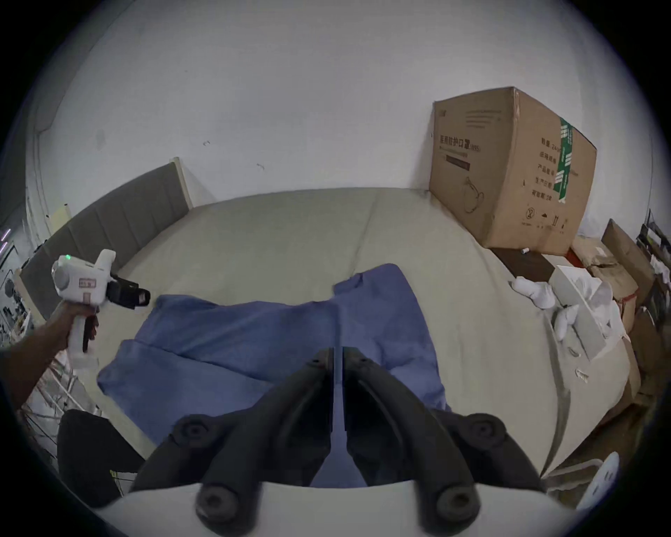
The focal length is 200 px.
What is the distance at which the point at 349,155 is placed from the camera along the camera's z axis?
0.916m

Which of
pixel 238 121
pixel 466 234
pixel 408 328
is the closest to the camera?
pixel 408 328

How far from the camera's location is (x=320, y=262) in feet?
1.579

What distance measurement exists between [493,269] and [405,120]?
82.4 cm

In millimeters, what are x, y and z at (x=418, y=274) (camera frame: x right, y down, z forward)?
(188, 13, 424)

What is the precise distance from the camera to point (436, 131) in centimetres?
75.4

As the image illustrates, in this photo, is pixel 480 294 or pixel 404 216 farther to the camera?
pixel 404 216

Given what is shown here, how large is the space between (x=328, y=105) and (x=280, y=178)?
0.477 metres

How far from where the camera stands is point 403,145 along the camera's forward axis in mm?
859

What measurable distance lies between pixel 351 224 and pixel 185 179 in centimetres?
119.9

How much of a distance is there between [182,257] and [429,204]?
1011 mm

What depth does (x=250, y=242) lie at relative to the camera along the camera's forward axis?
1.936ft

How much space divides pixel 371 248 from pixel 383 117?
29.63 inches

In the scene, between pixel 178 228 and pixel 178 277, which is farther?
pixel 178 228

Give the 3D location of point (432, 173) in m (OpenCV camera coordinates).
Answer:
(0.517, -0.507, 0.898)

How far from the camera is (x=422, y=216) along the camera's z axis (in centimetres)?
67.9

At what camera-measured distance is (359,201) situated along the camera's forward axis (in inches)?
32.02

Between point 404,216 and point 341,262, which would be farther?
point 404,216

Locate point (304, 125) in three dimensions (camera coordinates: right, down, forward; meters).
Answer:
(-0.156, -0.725, 0.828)

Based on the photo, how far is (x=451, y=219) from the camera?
66.5 centimetres

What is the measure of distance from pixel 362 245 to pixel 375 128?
712mm

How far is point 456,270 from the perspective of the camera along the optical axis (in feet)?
1.411

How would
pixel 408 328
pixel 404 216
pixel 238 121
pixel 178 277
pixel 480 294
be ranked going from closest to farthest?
pixel 408 328 → pixel 480 294 → pixel 178 277 → pixel 404 216 → pixel 238 121
